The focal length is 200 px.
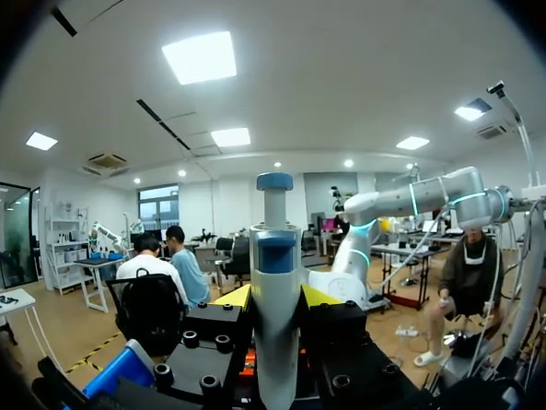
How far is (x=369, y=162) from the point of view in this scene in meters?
4.720

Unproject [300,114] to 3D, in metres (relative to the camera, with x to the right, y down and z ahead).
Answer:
(0.392, -1.298, 2.579)

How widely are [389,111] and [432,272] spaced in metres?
2.957

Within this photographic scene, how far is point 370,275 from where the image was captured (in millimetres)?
3400

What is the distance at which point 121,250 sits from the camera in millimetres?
2004

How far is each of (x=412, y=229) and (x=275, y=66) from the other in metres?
4.564

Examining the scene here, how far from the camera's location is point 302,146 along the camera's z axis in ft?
12.529

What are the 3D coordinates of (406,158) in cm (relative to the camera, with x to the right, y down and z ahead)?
(353.9, -129.0, 422.2)

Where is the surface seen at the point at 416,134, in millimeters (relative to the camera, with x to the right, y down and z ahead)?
(2795, -1425, 2882)

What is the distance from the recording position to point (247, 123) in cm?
273.4

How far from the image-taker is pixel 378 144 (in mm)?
3621

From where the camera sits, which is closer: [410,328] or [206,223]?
[410,328]

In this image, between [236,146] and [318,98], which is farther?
[236,146]

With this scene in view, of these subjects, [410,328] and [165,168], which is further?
[165,168]

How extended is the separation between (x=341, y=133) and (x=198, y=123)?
7.861 ft

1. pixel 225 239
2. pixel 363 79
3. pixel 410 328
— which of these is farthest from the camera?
pixel 225 239

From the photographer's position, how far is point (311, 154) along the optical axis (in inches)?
159.21

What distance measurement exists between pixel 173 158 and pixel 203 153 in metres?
0.682

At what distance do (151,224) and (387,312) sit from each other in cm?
604.8

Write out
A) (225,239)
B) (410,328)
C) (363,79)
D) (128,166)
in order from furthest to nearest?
(128,166)
(225,239)
(363,79)
(410,328)

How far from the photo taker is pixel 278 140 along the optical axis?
11.388 ft

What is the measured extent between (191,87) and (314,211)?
14.463 feet

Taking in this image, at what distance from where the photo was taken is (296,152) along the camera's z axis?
391.5 centimetres
